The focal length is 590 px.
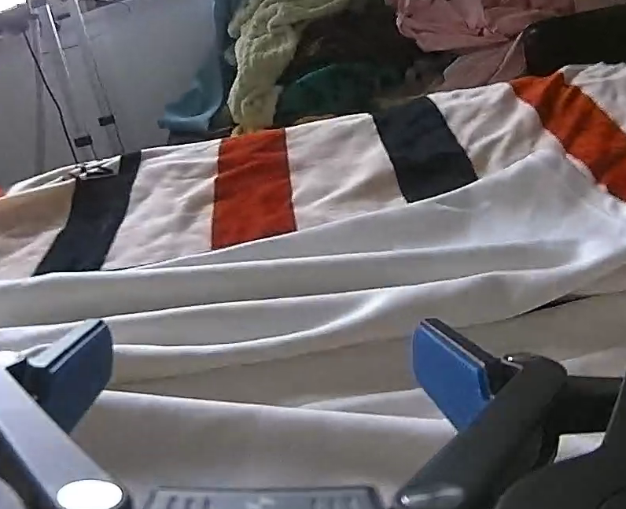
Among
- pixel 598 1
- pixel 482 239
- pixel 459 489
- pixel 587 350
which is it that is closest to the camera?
pixel 459 489

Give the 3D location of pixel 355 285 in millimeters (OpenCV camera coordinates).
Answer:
(34, 25, 472)

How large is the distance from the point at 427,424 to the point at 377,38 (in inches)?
50.19

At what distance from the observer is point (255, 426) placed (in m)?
0.338

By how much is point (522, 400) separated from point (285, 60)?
1449 mm

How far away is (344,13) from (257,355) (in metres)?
1.304

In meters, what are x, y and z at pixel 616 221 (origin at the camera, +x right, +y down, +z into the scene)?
(0.263, -0.023, 0.459)

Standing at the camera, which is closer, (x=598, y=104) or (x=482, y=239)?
(x=482, y=239)

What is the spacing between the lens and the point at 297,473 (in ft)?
1.025

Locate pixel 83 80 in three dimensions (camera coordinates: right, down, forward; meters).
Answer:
(-0.751, -0.564, 1.766)

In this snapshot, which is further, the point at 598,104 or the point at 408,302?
the point at 598,104

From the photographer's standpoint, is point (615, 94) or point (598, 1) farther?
point (598, 1)

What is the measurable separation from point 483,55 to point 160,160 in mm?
857

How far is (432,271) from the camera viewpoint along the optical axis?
454 millimetres

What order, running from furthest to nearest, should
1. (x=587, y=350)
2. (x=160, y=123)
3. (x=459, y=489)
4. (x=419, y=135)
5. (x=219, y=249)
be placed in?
(x=160, y=123)
(x=419, y=135)
(x=219, y=249)
(x=587, y=350)
(x=459, y=489)

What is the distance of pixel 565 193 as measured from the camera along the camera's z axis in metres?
0.522

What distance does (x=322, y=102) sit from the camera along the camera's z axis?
139.7 cm

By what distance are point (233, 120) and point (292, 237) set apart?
103.8cm

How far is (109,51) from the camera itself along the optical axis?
70.12 inches

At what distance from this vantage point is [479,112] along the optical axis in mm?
718

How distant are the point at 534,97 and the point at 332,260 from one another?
41.4cm

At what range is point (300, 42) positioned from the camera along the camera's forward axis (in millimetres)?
1453

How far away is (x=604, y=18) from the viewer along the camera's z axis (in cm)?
112.8
